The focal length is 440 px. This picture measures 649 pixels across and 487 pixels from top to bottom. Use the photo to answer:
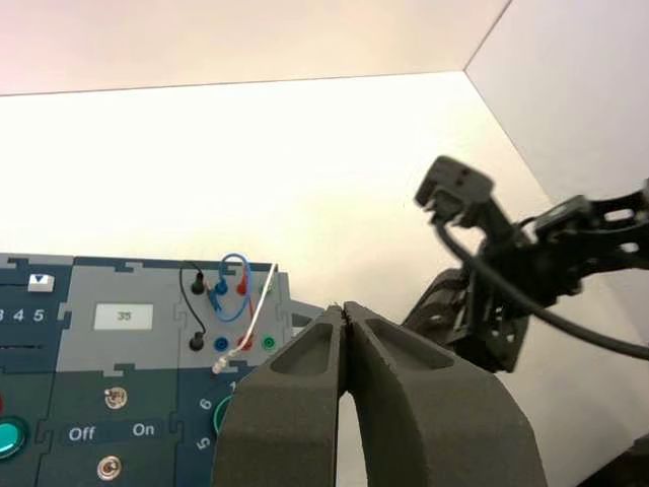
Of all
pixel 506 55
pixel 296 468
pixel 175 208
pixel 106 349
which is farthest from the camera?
pixel 506 55

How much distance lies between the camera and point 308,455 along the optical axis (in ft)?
0.23

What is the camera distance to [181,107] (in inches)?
25.53

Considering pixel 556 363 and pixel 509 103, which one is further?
pixel 509 103

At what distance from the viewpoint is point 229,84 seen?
69.9 centimetres

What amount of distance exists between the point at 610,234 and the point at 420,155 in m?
0.51

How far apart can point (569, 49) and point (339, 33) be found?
378 millimetres

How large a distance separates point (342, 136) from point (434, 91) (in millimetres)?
257

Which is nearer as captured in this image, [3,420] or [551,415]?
[3,420]

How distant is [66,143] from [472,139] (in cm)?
66.8

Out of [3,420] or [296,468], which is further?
[3,420]

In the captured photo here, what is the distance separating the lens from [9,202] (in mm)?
501

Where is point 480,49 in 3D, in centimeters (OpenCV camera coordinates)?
(30.7, -38.5, 87.4)

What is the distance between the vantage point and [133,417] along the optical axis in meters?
0.37

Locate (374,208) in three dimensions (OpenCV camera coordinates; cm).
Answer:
(7.6, -5.3, 67.0)

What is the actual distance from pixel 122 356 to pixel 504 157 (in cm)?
72.8

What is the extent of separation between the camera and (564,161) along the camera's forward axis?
773mm

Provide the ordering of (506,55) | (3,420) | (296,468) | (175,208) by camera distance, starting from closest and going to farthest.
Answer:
(296,468) < (3,420) < (175,208) < (506,55)

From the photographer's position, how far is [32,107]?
22.51 inches

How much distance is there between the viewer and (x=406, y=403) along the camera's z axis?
0.254 feet

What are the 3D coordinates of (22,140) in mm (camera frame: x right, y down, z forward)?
(-383, -131, 545)

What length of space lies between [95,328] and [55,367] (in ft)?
0.15

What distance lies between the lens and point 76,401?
359mm
